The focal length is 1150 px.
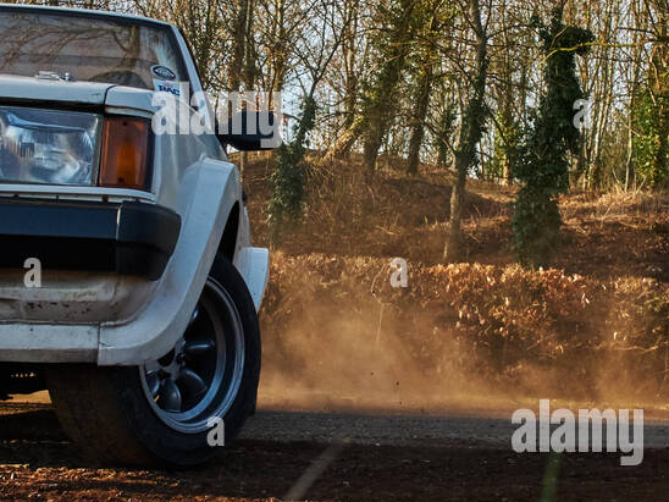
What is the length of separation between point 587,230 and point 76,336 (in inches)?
934

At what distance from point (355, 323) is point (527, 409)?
618 cm

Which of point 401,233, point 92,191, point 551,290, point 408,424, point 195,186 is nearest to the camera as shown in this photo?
point 92,191

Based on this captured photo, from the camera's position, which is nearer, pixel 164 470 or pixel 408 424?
pixel 164 470

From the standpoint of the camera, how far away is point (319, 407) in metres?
8.24

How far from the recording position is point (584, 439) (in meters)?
6.70

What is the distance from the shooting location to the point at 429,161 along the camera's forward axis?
39.6 metres

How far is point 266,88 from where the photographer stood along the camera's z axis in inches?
1057

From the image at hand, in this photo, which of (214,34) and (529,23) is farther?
(214,34)

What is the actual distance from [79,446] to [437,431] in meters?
2.88

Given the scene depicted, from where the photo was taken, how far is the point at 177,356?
461cm

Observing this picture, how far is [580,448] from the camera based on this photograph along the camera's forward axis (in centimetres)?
621

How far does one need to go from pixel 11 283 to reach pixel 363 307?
11.8 meters

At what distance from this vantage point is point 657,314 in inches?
682

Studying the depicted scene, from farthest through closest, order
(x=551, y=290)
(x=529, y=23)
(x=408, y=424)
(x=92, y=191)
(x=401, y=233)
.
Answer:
1. (x=401, y=233)
2. (x=529, y=23)
3. (x=551, y=290)
4. (x=408, y=424)
5. (x=92, y=191)

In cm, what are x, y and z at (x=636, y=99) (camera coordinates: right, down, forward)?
(738, -375, 2903)

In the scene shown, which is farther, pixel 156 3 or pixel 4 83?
pixel 156 3

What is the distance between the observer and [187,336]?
475 cm

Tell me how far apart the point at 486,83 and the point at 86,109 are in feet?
63.6

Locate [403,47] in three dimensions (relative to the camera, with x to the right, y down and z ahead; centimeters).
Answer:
(141, -421, 2377)

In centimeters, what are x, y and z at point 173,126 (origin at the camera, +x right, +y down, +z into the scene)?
(-61, -47, 433)

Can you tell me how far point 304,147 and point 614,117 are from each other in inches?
476

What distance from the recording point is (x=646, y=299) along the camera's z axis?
17127 mm
